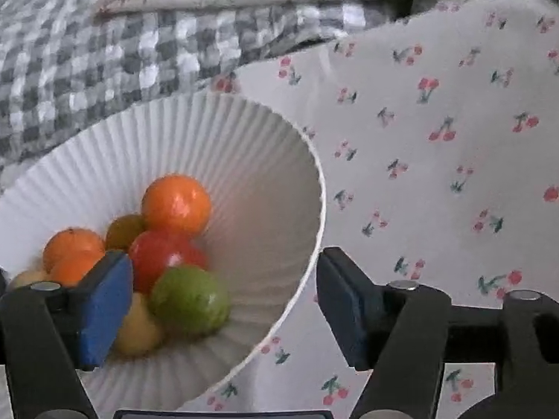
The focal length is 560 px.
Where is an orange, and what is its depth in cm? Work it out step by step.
Pixel: (176, 202)
Opposite edges: (143, 197), (211, 210)
Size in the image = sqrt((211 - 143)**2 + (210 - 197)**2) = 69 px
Real size ~ 3.5 cm
Distance from the camera = focal length * real size / size in the image = 560 * 3.5 / 69 = 28.4 cm
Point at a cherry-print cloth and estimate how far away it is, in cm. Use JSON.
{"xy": [490, 158], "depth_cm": 24.0}
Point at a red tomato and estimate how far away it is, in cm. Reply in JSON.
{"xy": [155, 249], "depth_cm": 25.2}
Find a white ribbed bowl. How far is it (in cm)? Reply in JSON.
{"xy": [259, 172], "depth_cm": 27.6}
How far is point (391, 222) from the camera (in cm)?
25.0
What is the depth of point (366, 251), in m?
0.246
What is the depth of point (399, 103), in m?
0.303
